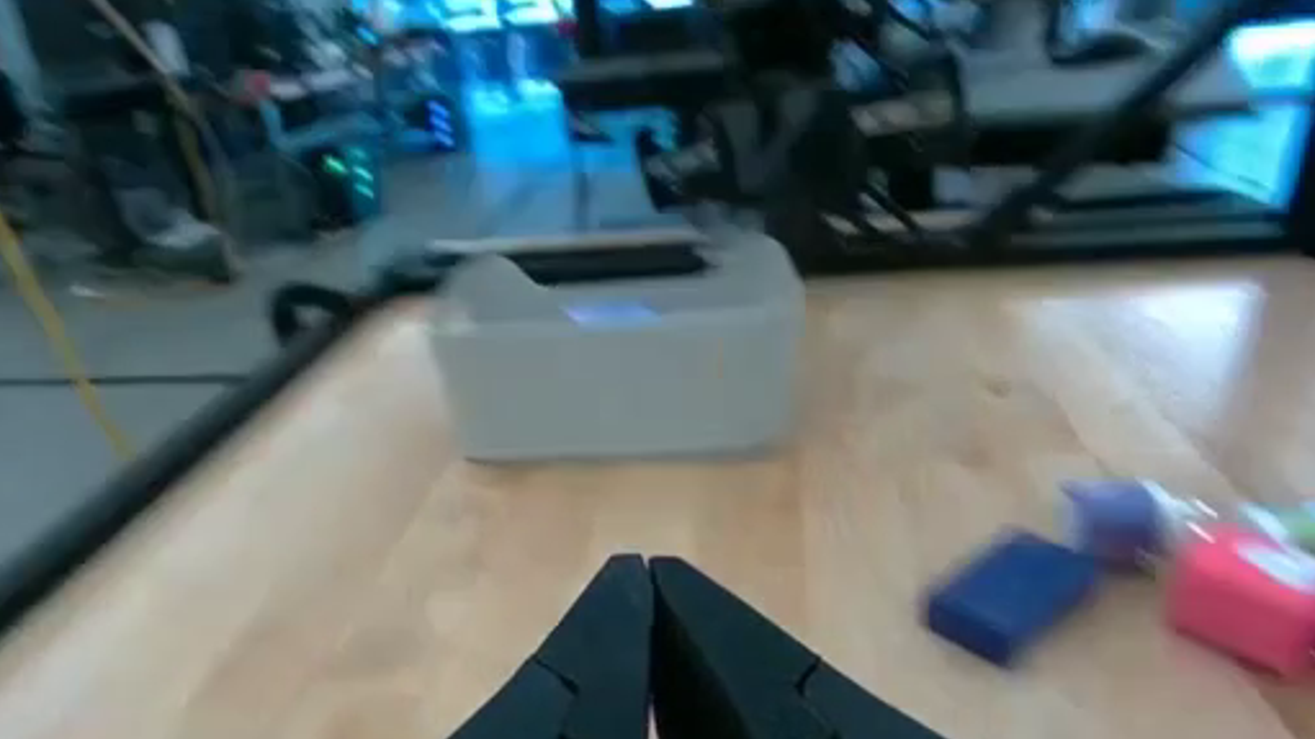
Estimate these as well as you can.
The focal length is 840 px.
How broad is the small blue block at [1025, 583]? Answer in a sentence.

I'd put it at 1.4 inches.

